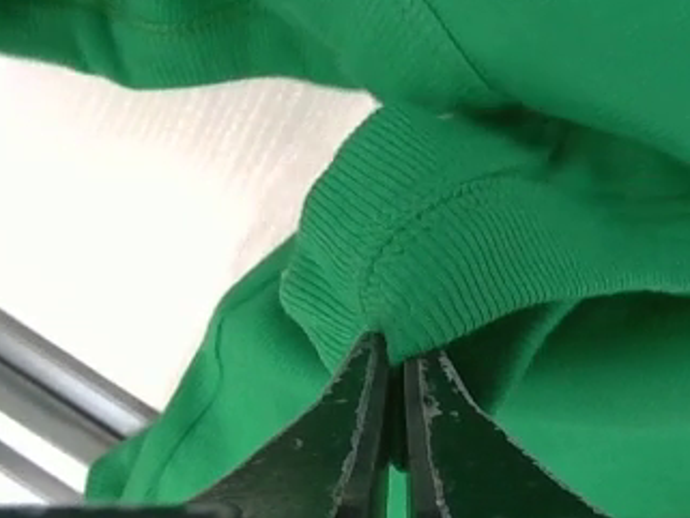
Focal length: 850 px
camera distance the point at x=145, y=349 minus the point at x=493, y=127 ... 8 cm
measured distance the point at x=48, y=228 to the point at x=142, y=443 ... 7 cm
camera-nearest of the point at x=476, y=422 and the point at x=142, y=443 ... the point at x=476, y=422
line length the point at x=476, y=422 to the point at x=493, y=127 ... 10 cm
